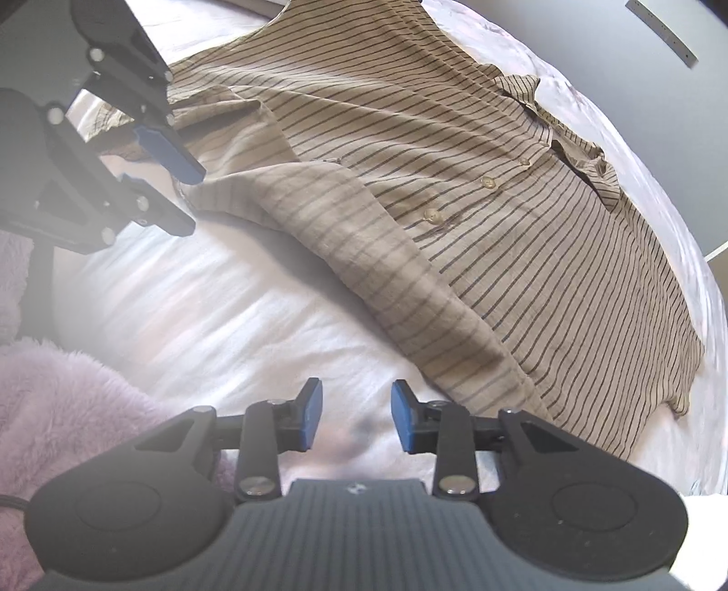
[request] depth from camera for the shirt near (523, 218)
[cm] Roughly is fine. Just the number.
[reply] 31
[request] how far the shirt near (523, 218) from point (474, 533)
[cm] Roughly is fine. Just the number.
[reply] 33
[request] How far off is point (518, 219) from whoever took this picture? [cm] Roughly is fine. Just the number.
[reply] 30
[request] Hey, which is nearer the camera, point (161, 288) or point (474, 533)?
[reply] point (474, 533)
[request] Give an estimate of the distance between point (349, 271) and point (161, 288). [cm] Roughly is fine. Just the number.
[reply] 12
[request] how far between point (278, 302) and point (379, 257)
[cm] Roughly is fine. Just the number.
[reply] 7
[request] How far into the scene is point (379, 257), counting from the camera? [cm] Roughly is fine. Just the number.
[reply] 20
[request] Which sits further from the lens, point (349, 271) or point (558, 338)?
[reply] point (558, 338)
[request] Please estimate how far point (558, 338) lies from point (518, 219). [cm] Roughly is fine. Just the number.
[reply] 12
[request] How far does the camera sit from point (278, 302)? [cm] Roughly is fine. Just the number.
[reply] 20
